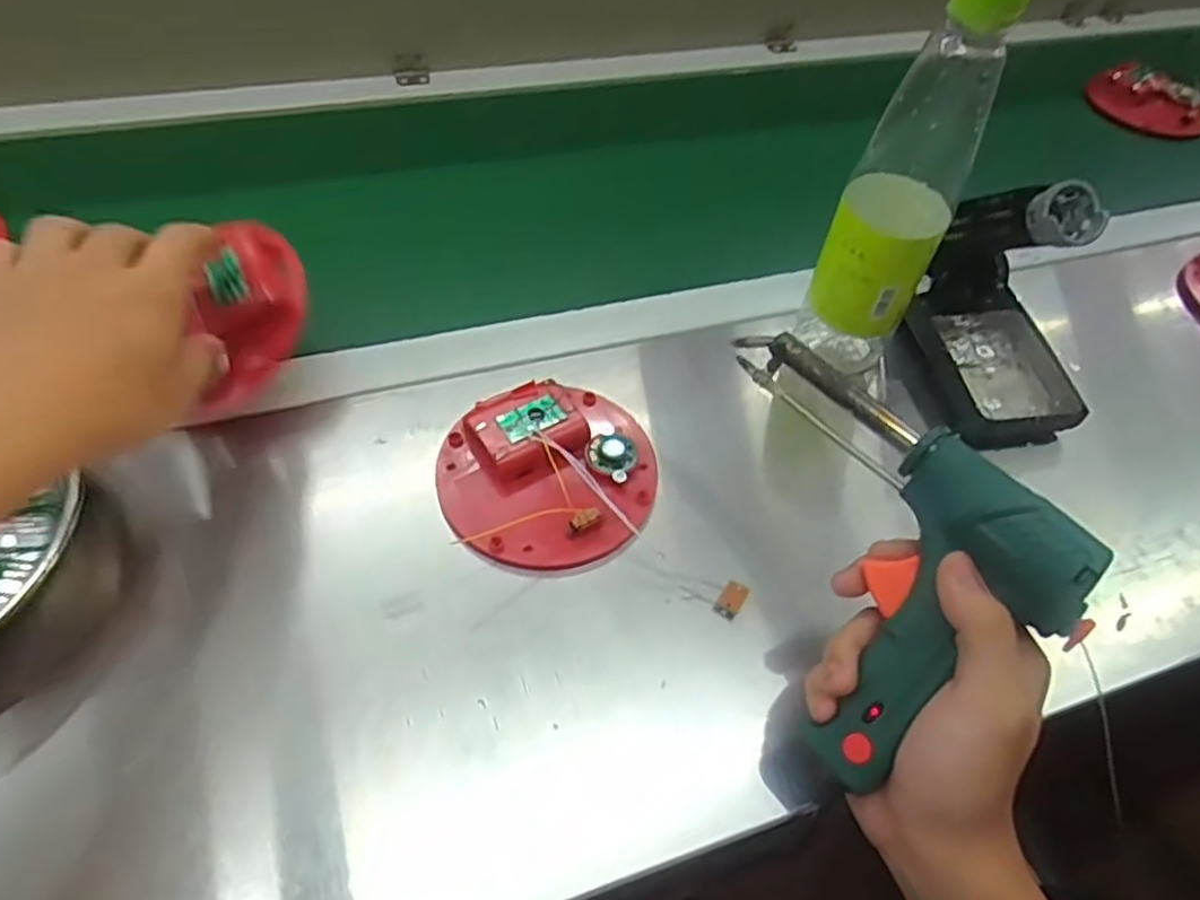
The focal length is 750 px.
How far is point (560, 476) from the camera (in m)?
0.406
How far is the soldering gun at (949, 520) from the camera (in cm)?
33.0
